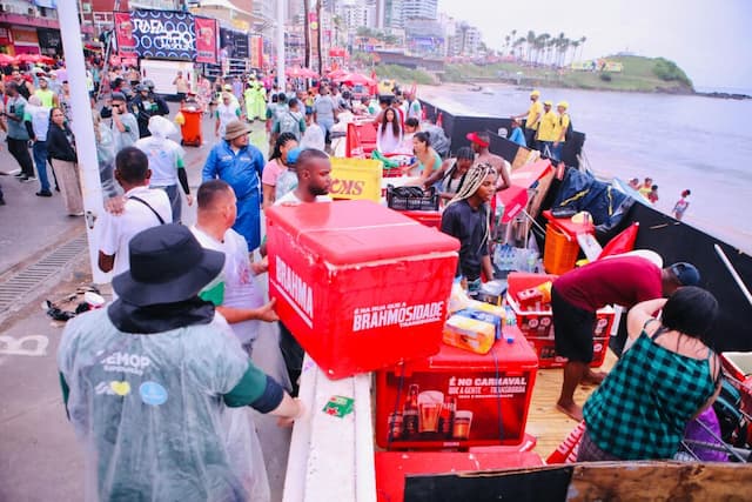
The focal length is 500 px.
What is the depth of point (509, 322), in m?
3.238
